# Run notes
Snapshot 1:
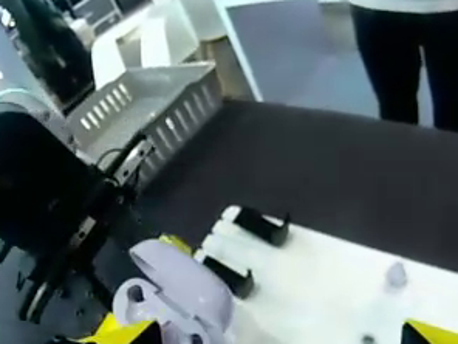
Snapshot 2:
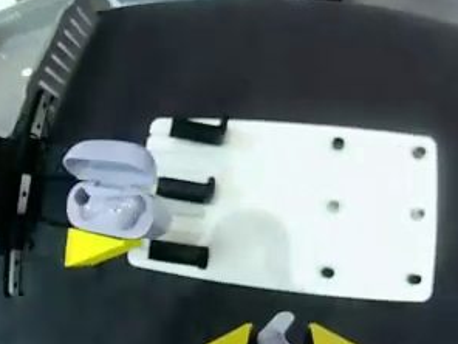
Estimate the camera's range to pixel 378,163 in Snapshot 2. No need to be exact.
roughly 28 centimetres
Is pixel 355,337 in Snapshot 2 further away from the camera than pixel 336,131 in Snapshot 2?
no
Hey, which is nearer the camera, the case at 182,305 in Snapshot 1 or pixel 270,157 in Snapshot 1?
the case at 182,305 in Snapshot 1
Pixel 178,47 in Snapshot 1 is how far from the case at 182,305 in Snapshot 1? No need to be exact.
roughly 205 centimetres
